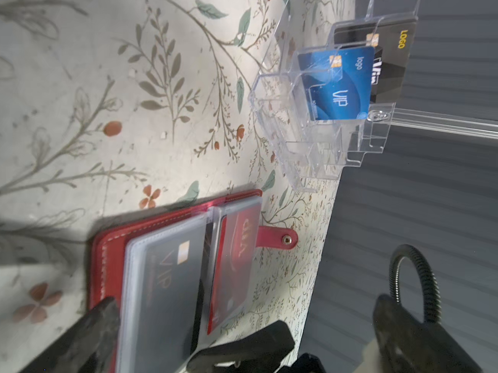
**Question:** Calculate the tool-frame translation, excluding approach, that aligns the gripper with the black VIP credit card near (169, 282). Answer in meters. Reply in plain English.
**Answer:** It's 0.039 metres to the left and 0.024 metres down.

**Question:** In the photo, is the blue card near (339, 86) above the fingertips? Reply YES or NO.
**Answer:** YES.

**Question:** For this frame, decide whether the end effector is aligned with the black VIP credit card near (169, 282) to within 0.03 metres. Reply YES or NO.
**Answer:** NO

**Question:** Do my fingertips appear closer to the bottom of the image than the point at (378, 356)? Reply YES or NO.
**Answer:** NO.

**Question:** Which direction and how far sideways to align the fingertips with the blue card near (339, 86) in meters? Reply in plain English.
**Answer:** About 0.079 metres to the right, I think.

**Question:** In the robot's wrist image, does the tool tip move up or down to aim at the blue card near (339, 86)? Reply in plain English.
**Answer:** Shift up.

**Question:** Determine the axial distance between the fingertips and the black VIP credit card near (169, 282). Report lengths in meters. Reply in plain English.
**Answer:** The black VIP credit card near (169, 282): 0.031 metres.

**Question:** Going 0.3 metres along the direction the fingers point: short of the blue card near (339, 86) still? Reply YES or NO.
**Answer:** NO

